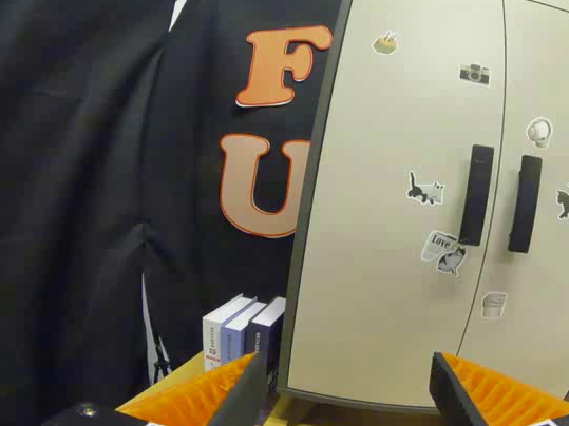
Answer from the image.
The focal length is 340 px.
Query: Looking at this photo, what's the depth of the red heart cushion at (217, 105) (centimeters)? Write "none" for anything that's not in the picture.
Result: none
Query: i need the depth for the beige double-door shoe cabinet at (459, 179)
[centimeters]
Write "none" for anything that's not in the picture.
Result: 39.7
